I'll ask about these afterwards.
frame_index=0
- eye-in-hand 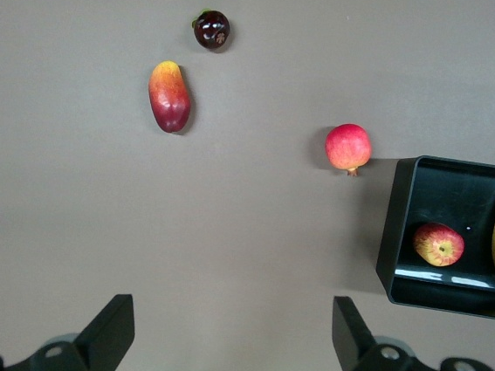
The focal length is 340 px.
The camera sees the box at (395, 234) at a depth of 545 mm.
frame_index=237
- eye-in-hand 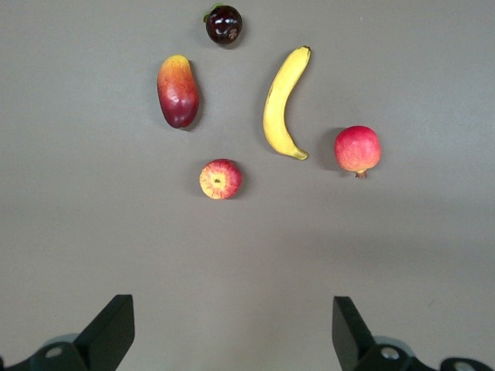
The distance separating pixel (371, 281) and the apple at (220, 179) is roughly 351 mm.
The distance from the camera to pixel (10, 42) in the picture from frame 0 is 635 mm.
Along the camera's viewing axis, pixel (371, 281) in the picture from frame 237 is 641 mm out.
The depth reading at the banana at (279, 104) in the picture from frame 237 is 570 mm.
